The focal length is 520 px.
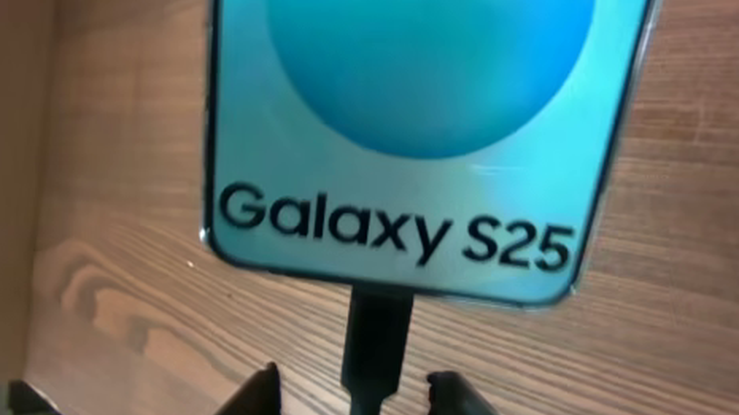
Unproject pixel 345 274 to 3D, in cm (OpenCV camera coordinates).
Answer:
(-0.4, 1.1, 8.7)

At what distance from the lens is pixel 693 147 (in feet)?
0.854

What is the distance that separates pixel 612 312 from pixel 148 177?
1.590 feet

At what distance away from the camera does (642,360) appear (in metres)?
0.270

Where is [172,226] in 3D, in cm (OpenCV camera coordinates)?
(-20.7, 2.0, 53.7)

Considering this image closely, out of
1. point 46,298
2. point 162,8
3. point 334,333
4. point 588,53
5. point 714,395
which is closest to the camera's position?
point 588,53

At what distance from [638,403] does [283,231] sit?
0.851 feet

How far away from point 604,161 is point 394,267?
0.121ft

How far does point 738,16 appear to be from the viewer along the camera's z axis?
0.252 metres

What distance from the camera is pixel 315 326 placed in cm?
40.8

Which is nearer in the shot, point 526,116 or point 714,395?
point 526,116

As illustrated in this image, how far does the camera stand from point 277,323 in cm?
43.5

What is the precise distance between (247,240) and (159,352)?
0.519 m

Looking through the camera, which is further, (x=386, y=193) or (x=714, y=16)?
(x=714, y=16)

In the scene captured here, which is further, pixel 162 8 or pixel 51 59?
pixel 51 59

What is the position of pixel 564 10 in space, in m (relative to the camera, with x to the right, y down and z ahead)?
(0.028, -0.029, 0.075)

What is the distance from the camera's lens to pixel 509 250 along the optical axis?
8.4cm

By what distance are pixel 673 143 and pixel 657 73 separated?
0.038 metres

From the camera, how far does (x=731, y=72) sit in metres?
0.253

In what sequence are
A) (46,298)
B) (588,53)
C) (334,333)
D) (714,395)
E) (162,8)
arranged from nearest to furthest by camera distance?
(588,53) → (714,395) → (334,333) → (162,8) → (46,298)

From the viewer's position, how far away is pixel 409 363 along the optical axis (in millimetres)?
354

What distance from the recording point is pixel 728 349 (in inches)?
9.77

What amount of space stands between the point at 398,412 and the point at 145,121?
1.401 ft
